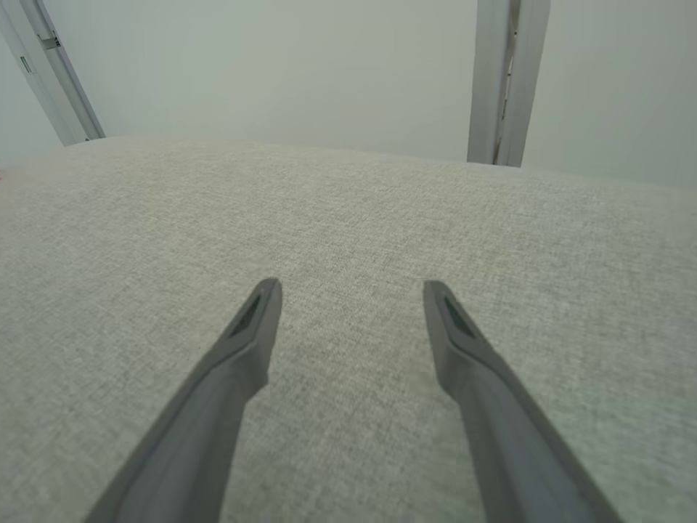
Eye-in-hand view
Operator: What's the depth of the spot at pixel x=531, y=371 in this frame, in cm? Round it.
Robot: around 10 cm
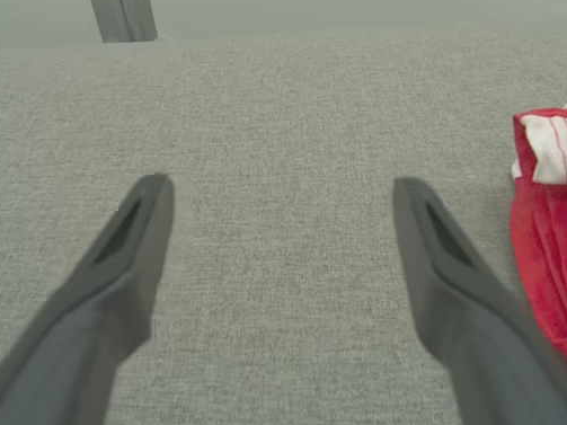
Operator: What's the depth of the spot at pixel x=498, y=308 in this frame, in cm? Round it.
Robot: around 8 cm
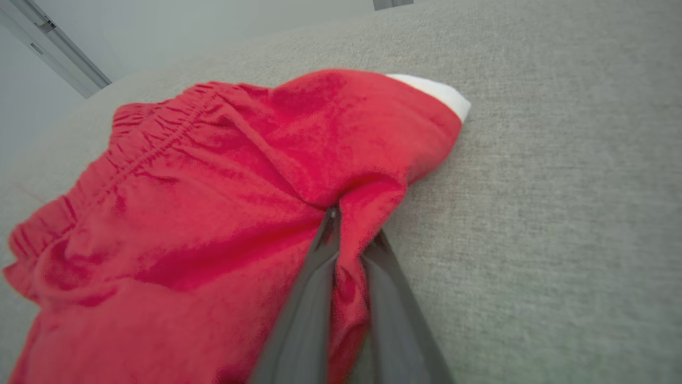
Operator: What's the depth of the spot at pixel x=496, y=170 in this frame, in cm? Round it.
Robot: around 10 cm
